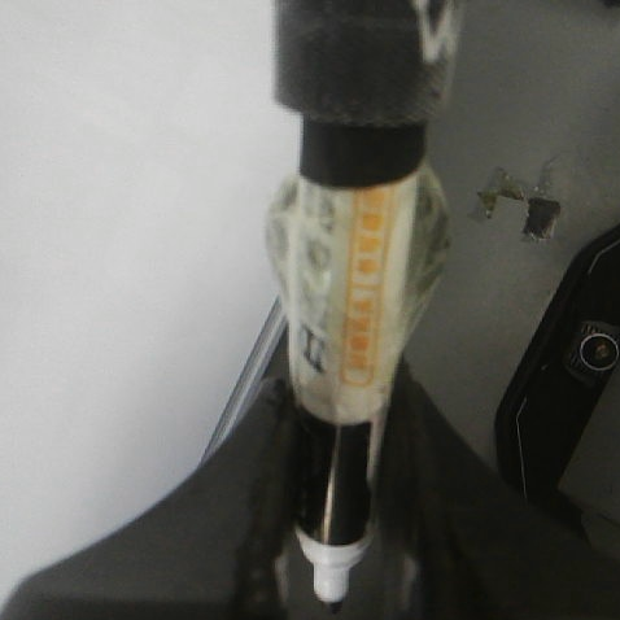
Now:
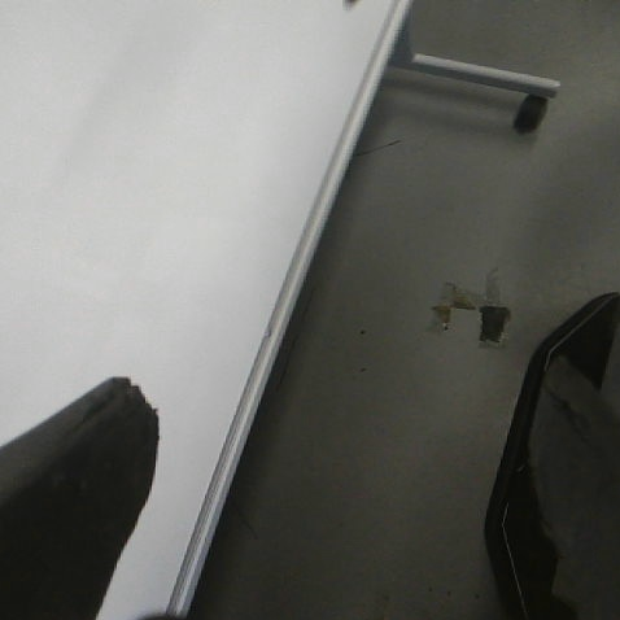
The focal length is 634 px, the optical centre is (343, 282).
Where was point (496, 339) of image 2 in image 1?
[540, 234]
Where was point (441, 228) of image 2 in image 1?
[501, 106]
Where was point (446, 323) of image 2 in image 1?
[490, 211]
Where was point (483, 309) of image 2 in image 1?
[532, 200]
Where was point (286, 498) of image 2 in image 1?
hidden
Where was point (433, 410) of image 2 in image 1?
[463, 298]
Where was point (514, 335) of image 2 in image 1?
[560, 231]
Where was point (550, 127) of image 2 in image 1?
out of view
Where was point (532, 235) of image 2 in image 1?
[600, 125]
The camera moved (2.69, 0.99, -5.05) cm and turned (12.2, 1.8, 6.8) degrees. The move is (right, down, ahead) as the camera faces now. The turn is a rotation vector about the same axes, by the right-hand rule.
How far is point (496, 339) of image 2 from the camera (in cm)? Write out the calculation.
Same point in image 1: (540, 234)
Lens distortion: small
Corrected for the turn = (540, 234) rotated by (-12.2, -1.8, -6.8) degrees = (520, 347)
Disparity in x = 520 - 496 = 24 px
Pixels from centre = 520 - 343 = 177 px
Depth = (focal length * move right - pixels from centre * move ahead) / disparity = (634 * 2.69 - 177 * (-5.05)) / 24 = (1705.46 - (-893.85)) / 24 = 2599.31 / 24 = 108.3 cm
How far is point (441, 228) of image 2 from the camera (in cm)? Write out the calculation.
Same point in image 1: (501, 106)
Lens distortion: small
Corrected for the turn = (501, 106) rotated by (-12.2, -1.8, -6.8) degrees = (461, 230)
Disparity in x = 461 - 441 = 20 px
Pixels from centre = 461 - 343 = 118 px
Depth = (focal length * move right - pixels from centre * move ahead) / disparity = (634 * 2.69 - 118 * (-5.05)) / 20 = (1705.46 - (-595.9)) / 20 = 2301.36 / 20 = 115.1 cm
